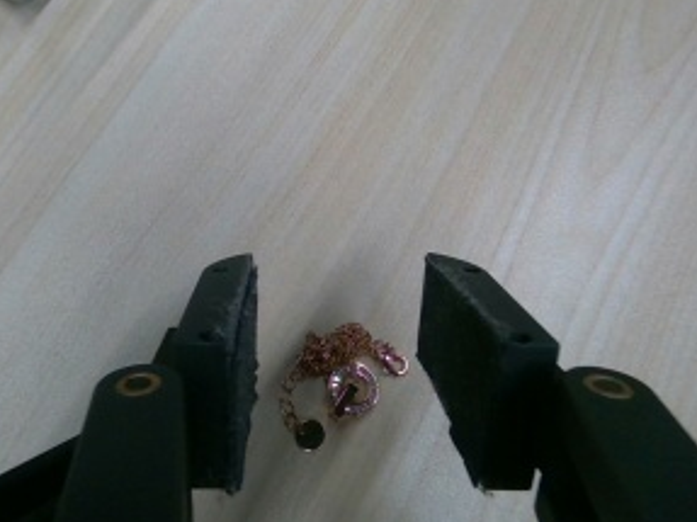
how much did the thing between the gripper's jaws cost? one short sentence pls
i can't tell its price from a photo.
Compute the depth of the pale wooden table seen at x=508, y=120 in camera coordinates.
~14.8 centimeters
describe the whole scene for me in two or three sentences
two dark gripper fingers reach in from the bottom of the view, open over a pale wood-grain surface. between them lies a bunched-up rose-gold chain with a sparkly ring-shaped charm and a small dark disc at one end. the rest of the surface is mostly empty.
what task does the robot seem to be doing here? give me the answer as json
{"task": "picking up a small piece of chain jewelry from the table"}
